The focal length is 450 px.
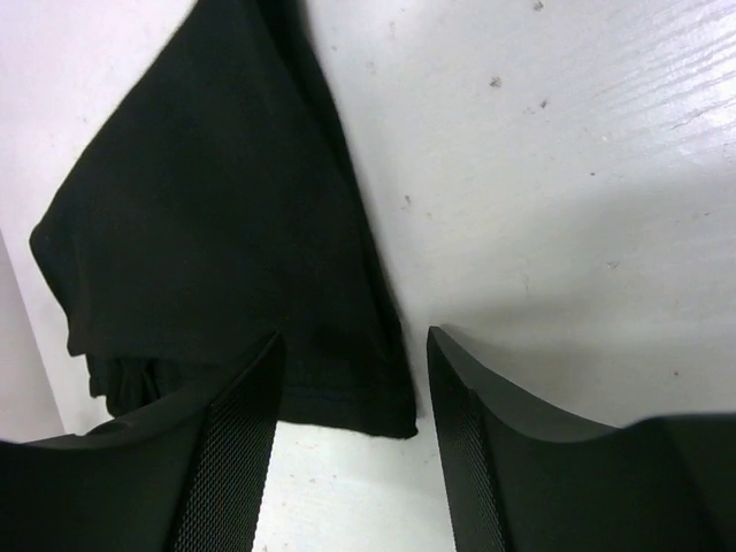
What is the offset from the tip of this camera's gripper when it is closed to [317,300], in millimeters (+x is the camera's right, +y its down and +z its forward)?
(-16, -11, 30)

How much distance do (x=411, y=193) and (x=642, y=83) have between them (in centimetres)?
6.8

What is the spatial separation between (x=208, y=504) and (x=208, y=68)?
0.561 ft

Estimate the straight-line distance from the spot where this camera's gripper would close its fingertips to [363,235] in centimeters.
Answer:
3.7

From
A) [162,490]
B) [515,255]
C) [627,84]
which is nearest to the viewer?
[162,490]

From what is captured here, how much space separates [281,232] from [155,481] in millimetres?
127

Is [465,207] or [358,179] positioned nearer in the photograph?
[465,207]

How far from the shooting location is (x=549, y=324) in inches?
4.86

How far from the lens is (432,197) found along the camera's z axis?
0.459 ft

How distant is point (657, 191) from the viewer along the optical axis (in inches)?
3.92

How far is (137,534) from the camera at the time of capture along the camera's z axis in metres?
0.06

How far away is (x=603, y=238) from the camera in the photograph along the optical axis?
0.11m

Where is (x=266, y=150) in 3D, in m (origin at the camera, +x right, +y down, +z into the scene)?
(-0.040, -0.050, 0.175)

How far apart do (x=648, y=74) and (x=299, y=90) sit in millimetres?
108

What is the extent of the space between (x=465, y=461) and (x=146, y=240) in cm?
23.0

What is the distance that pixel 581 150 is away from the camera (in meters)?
0.11

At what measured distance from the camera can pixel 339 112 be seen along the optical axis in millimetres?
158

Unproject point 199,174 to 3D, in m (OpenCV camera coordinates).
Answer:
(-0.080, -0.050, 0.211)

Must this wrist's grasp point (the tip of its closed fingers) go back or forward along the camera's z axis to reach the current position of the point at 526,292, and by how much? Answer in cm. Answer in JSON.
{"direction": "back", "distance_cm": 2.3}

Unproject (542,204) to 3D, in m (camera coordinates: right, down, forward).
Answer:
(0.045, -0.020, 0.117)

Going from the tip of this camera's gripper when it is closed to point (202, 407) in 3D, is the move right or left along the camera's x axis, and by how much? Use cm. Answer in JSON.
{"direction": "left", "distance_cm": 2.7}

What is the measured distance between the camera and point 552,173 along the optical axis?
11.4 cm

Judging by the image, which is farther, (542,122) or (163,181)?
(163,181)

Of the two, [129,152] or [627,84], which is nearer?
[627,84]

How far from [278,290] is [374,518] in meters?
0.11

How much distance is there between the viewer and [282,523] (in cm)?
25.7

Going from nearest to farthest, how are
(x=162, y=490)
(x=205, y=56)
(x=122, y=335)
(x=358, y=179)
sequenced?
(x=162, y=490), (x=358, y=179), (x=205, y=56), (x=122, y=335)
